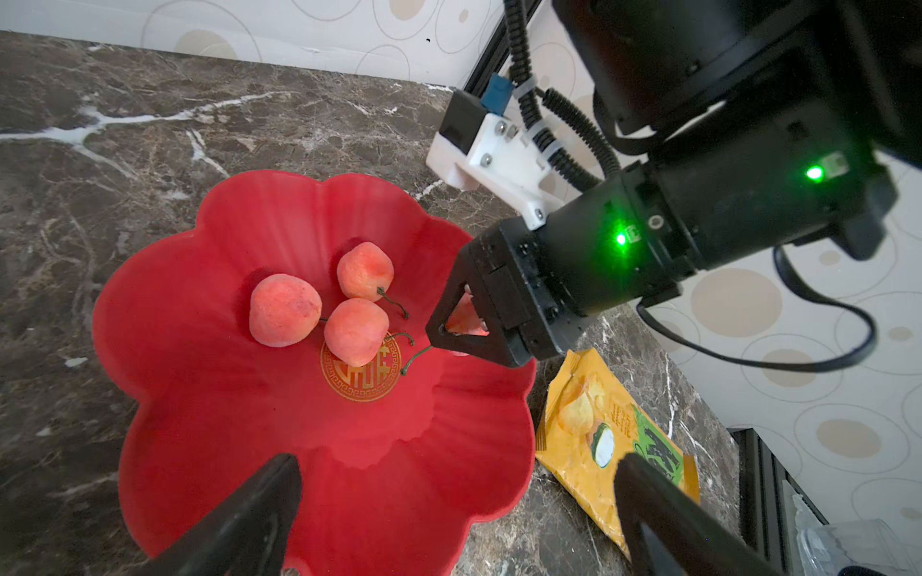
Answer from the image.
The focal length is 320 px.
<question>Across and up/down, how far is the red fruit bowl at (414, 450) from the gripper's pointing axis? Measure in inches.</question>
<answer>1.1 in left and 4.2 in down</answer>
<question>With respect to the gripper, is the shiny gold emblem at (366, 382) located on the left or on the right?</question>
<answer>left</answer>
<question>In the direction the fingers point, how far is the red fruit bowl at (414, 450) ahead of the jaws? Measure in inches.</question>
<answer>3.5 in</answer>
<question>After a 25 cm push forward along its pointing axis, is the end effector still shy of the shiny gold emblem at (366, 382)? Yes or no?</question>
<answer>no</answer>
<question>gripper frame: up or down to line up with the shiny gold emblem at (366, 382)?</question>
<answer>down</answer>
